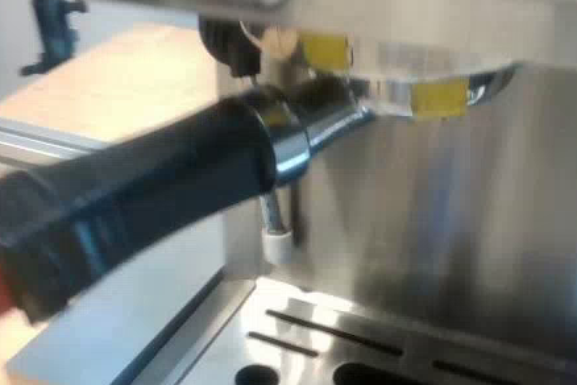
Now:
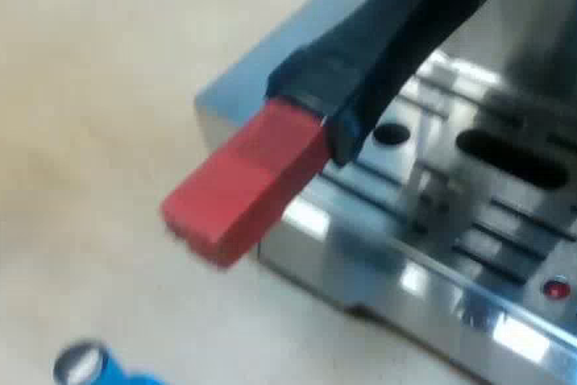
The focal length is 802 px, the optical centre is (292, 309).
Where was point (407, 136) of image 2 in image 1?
[275, 381]
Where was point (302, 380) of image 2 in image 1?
out of view
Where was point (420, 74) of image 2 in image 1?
[276, 310]
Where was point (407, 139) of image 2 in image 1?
[275, 384]
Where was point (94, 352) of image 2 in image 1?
out of view
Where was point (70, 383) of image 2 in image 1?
out of view
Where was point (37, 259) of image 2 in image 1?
out of view
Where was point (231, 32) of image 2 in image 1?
hidden
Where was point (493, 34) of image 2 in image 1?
[351, 261]
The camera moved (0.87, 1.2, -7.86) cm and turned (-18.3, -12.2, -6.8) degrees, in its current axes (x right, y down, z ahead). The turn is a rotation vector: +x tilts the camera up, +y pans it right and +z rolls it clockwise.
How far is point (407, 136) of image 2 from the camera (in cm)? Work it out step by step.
Match in image 1: (275, 381)
Lens distortion: small
Without the rotation = (275, 381) rotated by (18.3, 12.2, 6.8) degrees = (457, 128)
Parallax in x = 457 − 407 = 50 px
Pixels from centre = 457 − 292 = 165 px
Depth = (focal length × move right − pixels from centre × move ahead) / parallax = (802 × 0.87 − 165 × (-7.86)) / 50 = (697.74 − (-1296.9)) / 50 = 1994.64 / 50 = 39.9 cm
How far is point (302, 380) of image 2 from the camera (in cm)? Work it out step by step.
Match in image 1: out of view, so can't triangulate
Depth ≈ 39.3 cm
